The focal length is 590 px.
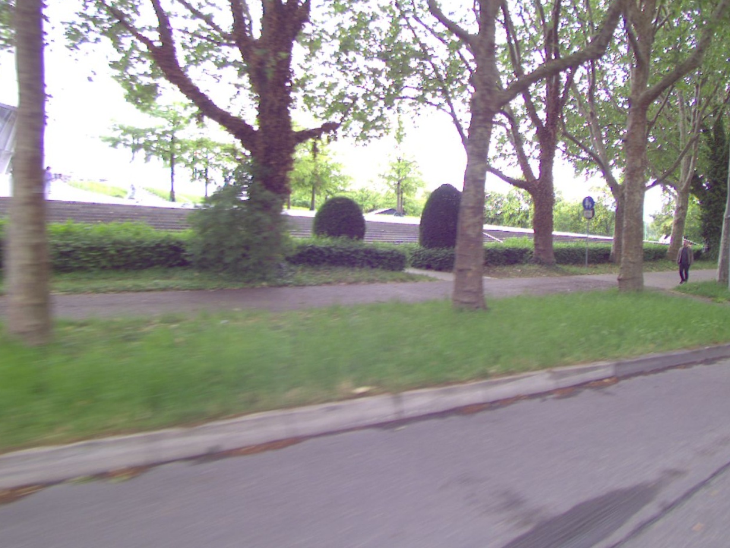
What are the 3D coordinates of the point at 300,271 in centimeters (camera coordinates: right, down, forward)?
(-181, -8, 1667)

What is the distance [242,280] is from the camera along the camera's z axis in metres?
14.2

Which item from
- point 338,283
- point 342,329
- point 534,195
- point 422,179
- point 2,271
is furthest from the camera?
point 422,179

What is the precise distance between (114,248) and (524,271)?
14.7 meters

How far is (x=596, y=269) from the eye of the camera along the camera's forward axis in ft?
85.3

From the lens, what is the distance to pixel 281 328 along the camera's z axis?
7.08 metres

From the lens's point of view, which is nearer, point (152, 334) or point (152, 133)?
point (152, 334)

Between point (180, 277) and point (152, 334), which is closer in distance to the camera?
point (152, 334)

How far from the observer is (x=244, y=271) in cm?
1459

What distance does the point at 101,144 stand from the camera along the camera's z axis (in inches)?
1509

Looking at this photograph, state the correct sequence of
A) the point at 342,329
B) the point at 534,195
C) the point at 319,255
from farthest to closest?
the point at 534,195
the point at 319,255
the point at 342,329

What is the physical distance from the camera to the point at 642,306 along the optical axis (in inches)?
399

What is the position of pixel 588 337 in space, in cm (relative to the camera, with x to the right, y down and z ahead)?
(277, 76, 735)

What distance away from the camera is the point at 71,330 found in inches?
275

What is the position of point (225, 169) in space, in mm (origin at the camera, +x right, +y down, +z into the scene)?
(-3287, -2369, 13760)

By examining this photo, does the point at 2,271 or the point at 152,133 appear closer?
the point at 2,271

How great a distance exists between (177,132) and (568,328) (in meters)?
34.0

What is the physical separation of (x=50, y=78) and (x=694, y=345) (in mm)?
8033

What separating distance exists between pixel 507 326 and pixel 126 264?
10.1 metres

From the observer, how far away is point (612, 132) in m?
36.8

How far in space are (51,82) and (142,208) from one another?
22.0 m

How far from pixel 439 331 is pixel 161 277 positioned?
834cm

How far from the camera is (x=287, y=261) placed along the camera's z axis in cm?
1644
